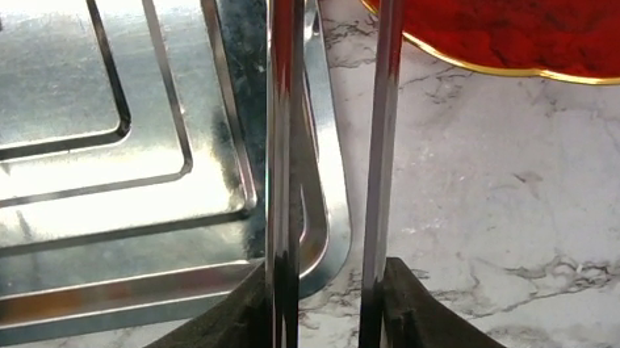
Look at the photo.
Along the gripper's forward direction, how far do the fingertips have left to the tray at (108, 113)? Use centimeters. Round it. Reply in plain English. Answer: Along where the gripper points, the separation between its tips and the tray at (108, 113) is 9 cm.
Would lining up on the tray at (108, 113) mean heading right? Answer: no
